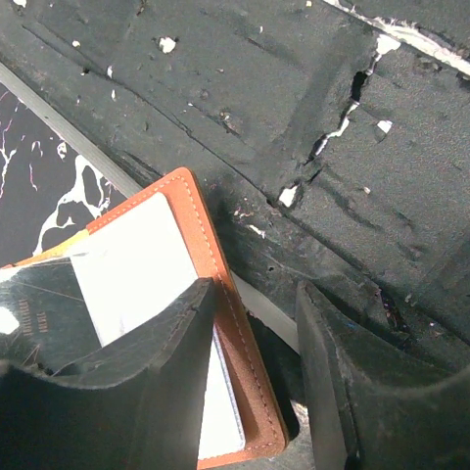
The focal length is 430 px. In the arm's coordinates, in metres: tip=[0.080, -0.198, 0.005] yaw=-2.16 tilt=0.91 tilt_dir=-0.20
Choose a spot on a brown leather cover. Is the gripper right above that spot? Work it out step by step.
Brown leather cover: at (263, 426)
Where the gripper would land: (255, 288)
Offset right in the image ≈ 0.009 m
Offset up in the image ≈ -0.044 m
Image right, in the arm's axes = (cos(yaw), sin(yaw)) = (cos(-2.16), sin(-2.16)) = (-0.556, -0.831)
Image up, in the arm's axes = (-sin(yaw), cos(yaw)) = (0.831, -0.556)
Move = offset right · image right + offset up · image up = 0.009 · (-0.556, -0.831) + (-0.044) · (0.831, -0.556) = (-0.042, 0.017) m
New position = tip + move = (0.080, -0.198) + (-0.042, 0.017) = (0.038, -0.181) m
Distance to move = √((-0.042)² + 0.017²) = 0.045 m
Lined up (within 0.02 m)? 0.045 ≥ 0.02, so no
